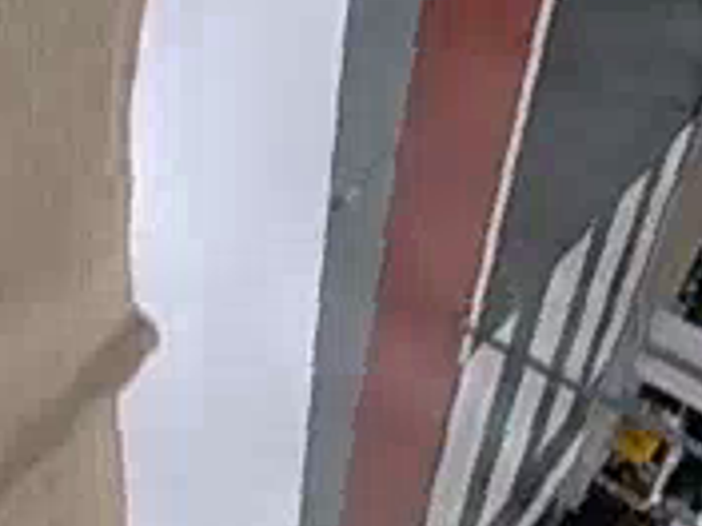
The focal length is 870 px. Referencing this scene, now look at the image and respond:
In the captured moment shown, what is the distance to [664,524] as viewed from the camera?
978.8cm

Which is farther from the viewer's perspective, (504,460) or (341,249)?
(504,460)

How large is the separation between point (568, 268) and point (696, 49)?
5.793ft

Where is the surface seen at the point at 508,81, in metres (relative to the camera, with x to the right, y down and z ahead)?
(0.528, -0.617, 2.933)

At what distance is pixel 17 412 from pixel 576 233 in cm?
460.1

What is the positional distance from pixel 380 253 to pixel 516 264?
1.52 meters

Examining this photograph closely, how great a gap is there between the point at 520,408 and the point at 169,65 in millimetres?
5177

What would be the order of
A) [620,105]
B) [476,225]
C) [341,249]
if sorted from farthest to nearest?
[620,105]
[476,225]
[341,249]

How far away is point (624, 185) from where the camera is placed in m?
5.27

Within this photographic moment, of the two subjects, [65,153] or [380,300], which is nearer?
[65,153]

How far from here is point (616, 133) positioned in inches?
179.35

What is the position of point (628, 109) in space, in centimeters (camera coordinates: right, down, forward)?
(143.2, -80.5, 456.0)

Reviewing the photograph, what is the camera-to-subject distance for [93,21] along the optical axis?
281 millimetres

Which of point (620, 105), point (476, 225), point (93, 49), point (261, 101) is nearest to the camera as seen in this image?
point (93, 49)

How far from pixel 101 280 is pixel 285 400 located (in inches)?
9.28

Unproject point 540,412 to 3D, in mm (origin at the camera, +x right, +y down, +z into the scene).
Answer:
(1237, 977, 5896)

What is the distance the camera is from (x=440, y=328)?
135.75 inches

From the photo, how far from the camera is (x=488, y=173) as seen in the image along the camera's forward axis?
10.405 ft

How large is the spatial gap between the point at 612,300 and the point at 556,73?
10.643 feet

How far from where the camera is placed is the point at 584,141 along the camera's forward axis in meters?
4.08

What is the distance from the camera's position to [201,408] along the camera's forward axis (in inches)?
18.60

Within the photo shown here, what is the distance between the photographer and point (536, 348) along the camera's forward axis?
5041 mm

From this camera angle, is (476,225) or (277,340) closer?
(277,340)
